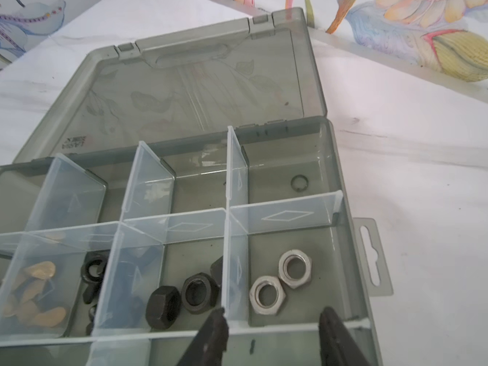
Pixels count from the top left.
The straight-line distance between the gripper tips and the divider at (236, 217) is 0.07 m.
